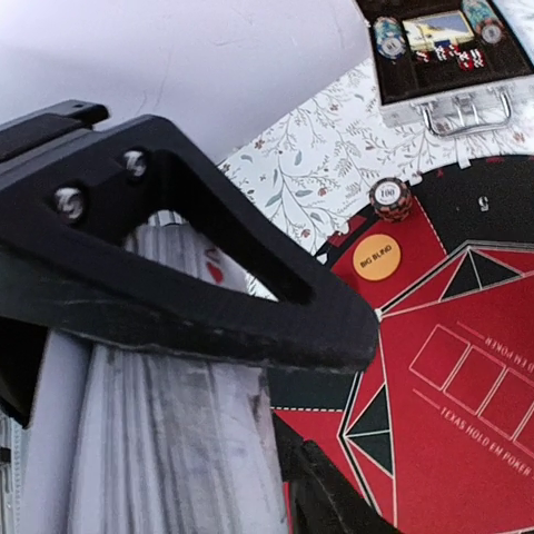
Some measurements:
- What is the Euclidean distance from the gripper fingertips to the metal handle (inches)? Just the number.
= 16.5
